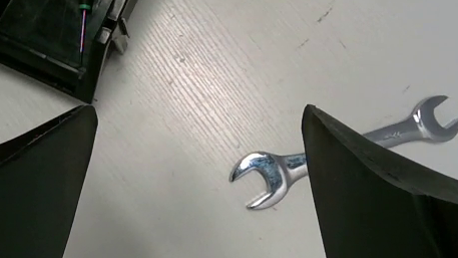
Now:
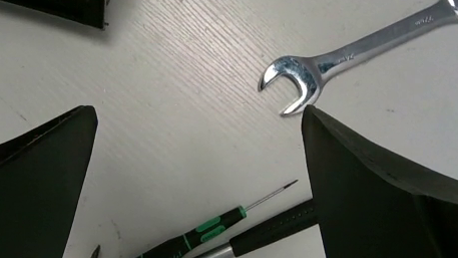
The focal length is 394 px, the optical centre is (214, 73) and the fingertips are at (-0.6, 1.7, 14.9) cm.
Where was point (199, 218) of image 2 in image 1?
out of view
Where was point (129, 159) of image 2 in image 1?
[95, 231]
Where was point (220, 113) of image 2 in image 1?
[190, 197]
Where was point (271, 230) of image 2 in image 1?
out of view
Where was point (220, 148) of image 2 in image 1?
[185, 231]
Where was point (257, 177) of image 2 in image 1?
out of view
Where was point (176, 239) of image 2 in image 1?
out of view
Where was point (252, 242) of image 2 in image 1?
out of view
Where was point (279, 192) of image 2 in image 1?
out of view
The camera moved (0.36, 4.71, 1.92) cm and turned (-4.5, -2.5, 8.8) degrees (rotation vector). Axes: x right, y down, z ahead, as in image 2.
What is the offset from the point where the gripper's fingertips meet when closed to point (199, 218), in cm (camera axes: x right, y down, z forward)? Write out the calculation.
Same point in image 1: out of view, so can't triangulate
Depth ≈ 31.3 cm
Right of the camera = (x − centre x) × depth / focal length = (199 − 214) × 31.3 / 394 = -1.2 cm
Down from the camera = (y − centre y) × depth / focal length = (218 − 73) × 31.3 / 394 = 11.5 cm
From the fingertips = (right, down, depth) − fingertips = (-1.2, 11.5, 31.3) − (-0.6, 1.7, 14.9) = (-0.6, 9.8, 16.4) cm
Between the fingers? no
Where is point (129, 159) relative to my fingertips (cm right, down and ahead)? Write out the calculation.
Same point in image 1: (95, 231)
Lens distortion: small
Corrected for the turn = (95, 231) rotated by (4.5, 2.5, -8.8) degrees = (139, 209)
Parallax in y = 209 − 159 = 50 px
Pixels from centre = 209 − 73 = 136 px
Depth = (focal length × move down − pixels from centre × move ahead) / parallax = (394 × 4.71 − 136 × 1.92) / 50 = (1855.74 − 261.12) / 50 = 1594.62 / 50 = 31.9 cm
Right of the camera = (x − centre x) × depth / focal length = (129 − 214) × 31.9 / 394 = -6.9 cm
Down from the camera = (y − centre y) × depth / focal length = (159 − 73) × 31.9 / 394 = 7.0 cm
From the fingertips = (right, down, depth) − fingertips = (-6.9, 7.0, 31.9) − (-0.6, 1.7, 14.9) = (-6.3, 5.3, 17.0) cm
Between the fingers? no
